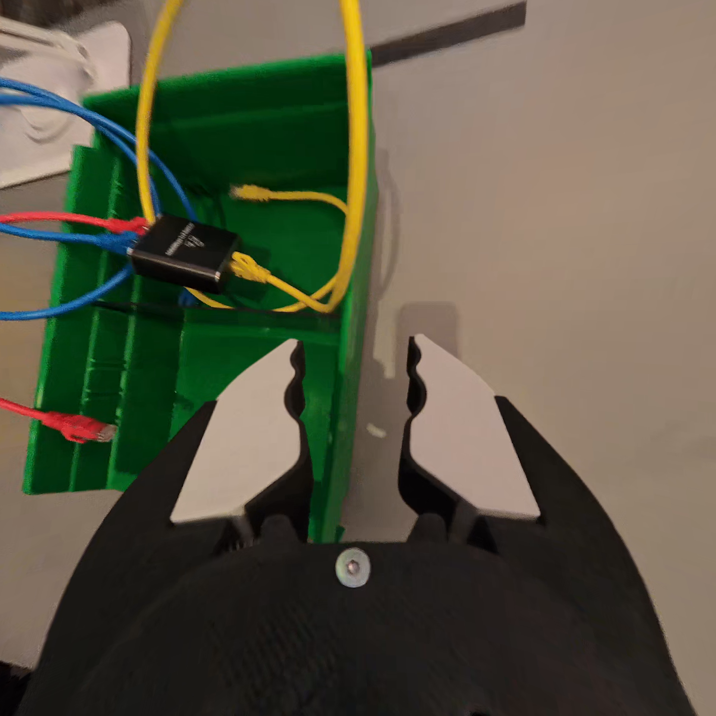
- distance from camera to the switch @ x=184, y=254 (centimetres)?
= 20.5
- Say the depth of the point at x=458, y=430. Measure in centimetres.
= 8.2
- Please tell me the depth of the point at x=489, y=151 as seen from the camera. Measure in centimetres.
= 24.6
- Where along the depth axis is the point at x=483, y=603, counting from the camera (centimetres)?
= 4.6
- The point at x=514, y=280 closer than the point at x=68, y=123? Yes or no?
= yes
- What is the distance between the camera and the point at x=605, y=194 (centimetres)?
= 22.4
